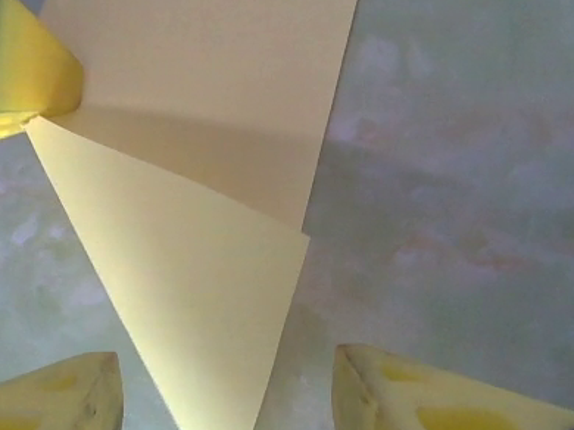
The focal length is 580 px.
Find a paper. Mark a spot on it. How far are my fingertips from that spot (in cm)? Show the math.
Where the fingertips would meet: pixel (226, 377), depth ≈ 9.3 cm
Paper: pixel (200, 0), depth ≈ 21.2 cm
Forward = object depth − fingertip depth = 21.2 − 9.3 = 11.9 cm
Right of the fingertips ≈ -0.7 cm
Down from the fingertips ≈ -9.3 cm
Total distance = √(forward² + right² + down²) = √(11.9² + (-0.7)² + (-9.3)²) = 15.1 cm
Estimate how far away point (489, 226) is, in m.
0.17
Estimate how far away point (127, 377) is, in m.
0.19
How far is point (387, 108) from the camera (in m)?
0.18
